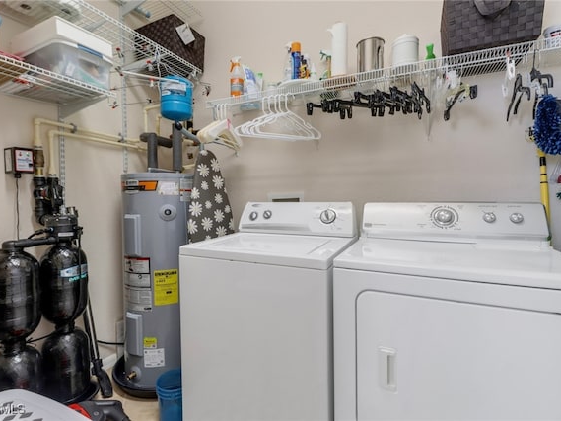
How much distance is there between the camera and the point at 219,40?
2.21 m

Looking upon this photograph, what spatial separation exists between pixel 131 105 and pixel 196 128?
1.60ft

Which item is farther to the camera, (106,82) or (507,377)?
(106,82)

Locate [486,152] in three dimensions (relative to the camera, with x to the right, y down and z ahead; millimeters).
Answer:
(1068, -302, 1556)

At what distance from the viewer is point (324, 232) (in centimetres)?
153

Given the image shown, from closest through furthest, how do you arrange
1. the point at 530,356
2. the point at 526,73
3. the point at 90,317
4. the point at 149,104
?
1. the point at 530,356
2. the point at 526,73
3. the point at 90,317
4. the point at 149,104

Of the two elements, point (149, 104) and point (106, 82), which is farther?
point (149, 104)

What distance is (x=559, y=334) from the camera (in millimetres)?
777

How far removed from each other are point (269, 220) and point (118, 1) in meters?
1.84

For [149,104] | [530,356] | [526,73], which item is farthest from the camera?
[149,104]

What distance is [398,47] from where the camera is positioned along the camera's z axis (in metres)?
1.42

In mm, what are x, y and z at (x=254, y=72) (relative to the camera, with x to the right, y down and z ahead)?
(-182, -963, 2043)

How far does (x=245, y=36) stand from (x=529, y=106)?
69.6 inches

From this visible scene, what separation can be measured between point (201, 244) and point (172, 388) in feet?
2.53

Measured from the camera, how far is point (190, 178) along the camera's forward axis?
1.79m

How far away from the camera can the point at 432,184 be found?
166 cm

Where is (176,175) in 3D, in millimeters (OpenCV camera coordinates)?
(-622, -212, 1738)

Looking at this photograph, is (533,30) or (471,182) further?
(471,182)

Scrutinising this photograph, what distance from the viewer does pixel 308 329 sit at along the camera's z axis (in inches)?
41.4

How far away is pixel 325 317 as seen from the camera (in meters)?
1.03

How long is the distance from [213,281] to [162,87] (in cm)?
123

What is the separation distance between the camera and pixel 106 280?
196 centimetres

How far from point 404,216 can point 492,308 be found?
0.66 m
